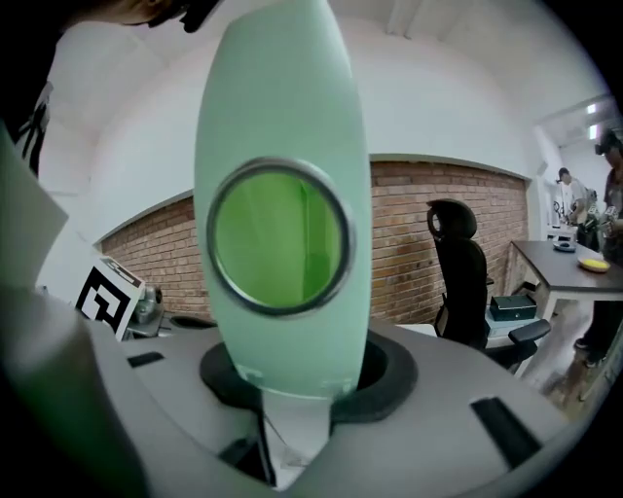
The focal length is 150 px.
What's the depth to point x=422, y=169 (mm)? 730 millimetres
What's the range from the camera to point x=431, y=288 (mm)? 807 millimetres
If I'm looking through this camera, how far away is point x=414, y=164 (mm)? 729 millimetres
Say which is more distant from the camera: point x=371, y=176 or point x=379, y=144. point x=371, y=176
